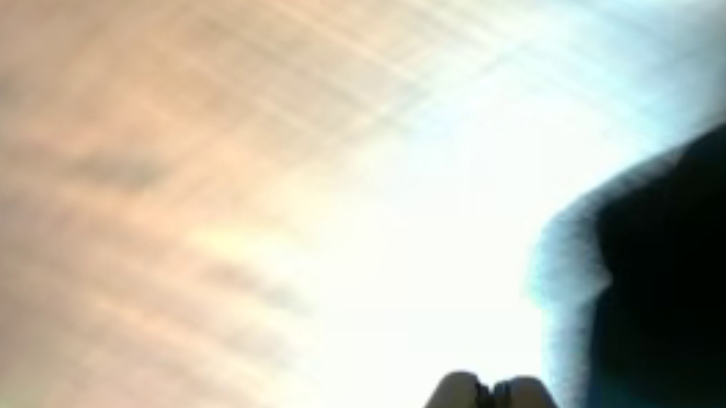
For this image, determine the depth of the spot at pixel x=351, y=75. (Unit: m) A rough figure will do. 0.19 metres.
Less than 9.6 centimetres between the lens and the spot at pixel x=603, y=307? No.
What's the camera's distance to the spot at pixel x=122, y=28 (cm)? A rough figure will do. 21 centimetres.
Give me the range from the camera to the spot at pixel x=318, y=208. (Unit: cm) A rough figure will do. 21 centimetres.
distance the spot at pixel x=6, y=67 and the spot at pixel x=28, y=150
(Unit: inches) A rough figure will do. 1 inch.
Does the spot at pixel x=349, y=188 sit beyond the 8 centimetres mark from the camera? Yes.
